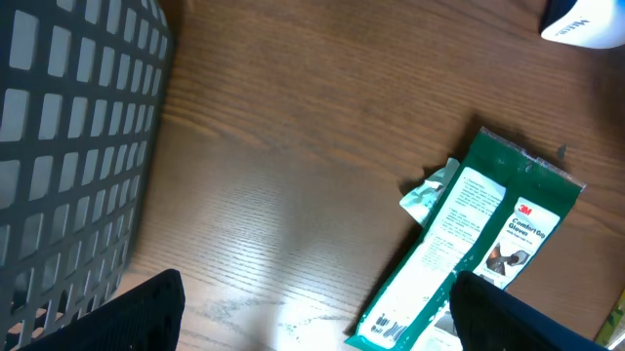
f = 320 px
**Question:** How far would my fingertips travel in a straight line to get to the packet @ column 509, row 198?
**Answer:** 322 millimetres.

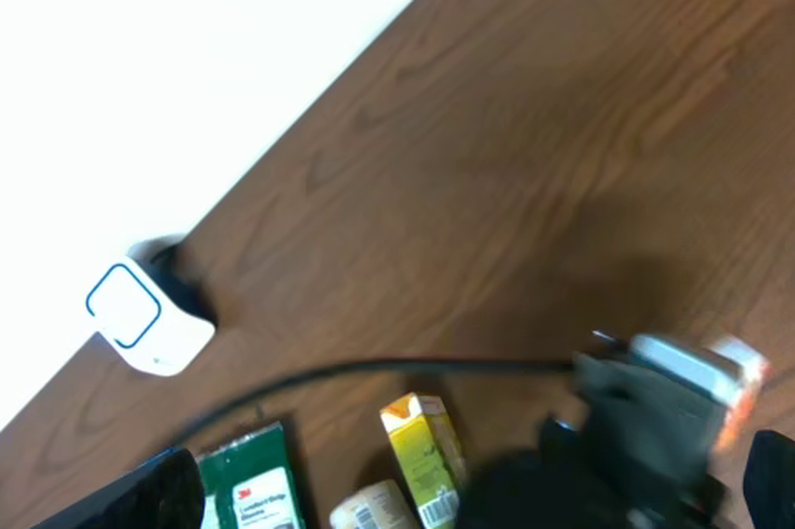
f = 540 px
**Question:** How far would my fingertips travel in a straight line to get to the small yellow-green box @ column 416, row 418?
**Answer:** 378 millimetres.

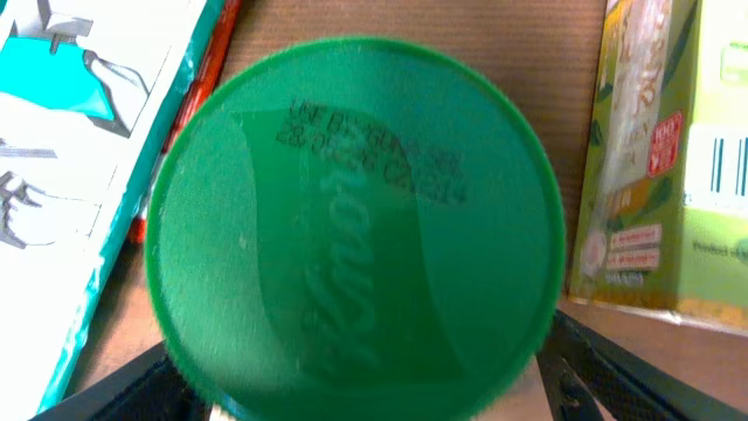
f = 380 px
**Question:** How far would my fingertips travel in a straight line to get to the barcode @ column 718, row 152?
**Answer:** 92 millimetres.

